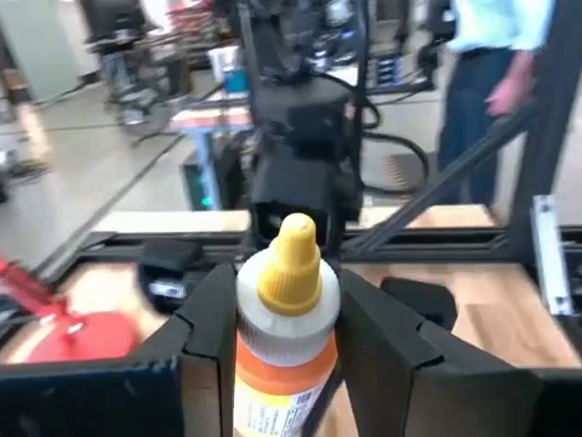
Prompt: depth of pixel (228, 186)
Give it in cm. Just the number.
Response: 190.3

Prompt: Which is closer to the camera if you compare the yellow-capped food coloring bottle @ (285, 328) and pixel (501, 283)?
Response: yellow-capped food coloring bottle @ (285, 328)

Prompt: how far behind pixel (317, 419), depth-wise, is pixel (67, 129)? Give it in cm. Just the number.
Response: 469.7

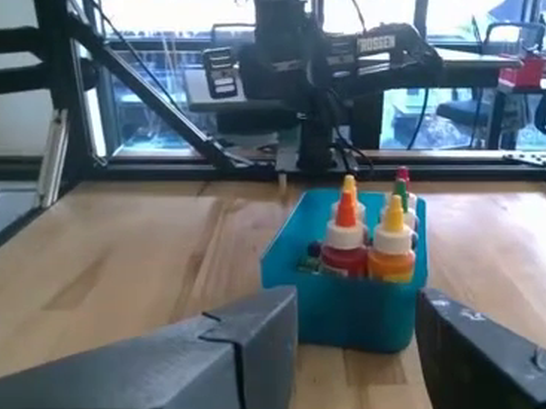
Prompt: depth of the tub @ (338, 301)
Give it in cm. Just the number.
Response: 34.7

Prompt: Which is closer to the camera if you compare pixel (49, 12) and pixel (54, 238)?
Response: pixel (54, 238)

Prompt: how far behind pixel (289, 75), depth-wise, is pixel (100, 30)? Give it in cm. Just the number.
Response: 17.1

